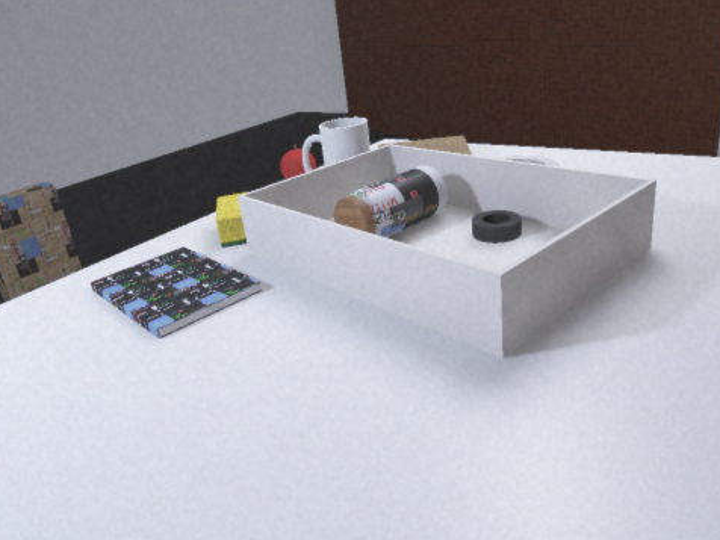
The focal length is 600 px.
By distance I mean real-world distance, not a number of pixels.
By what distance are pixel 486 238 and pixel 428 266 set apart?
0.199m

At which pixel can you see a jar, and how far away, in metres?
(394, 203), 0.703 metres

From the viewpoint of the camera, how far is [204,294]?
632 mm

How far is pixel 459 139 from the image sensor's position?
101.8cm

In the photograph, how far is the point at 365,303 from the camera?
1.960 feet

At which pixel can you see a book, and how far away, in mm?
(174, 291), 648 mm

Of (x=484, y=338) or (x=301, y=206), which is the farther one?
(x=301, y=206)

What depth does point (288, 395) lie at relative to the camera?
474 mm

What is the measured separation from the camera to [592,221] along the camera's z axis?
1.749ft

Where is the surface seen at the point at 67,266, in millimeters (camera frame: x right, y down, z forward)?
(-1180, -13, 2392)

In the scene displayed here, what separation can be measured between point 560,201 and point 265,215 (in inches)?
13.34

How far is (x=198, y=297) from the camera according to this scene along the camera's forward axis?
0.627 m

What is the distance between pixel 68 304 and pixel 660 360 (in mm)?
597

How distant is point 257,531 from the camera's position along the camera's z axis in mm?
357

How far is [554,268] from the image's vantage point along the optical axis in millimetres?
508

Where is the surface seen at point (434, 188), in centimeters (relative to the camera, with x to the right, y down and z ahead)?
(9.3, -10.2, 74.4)

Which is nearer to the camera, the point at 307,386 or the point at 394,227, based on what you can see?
the point at 307,386

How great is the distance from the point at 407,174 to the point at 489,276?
0.307 metres

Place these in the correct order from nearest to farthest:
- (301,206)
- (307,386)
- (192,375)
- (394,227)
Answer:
1. (307,386)
2. (192,375)
3. (394,227)
4. (301,206)
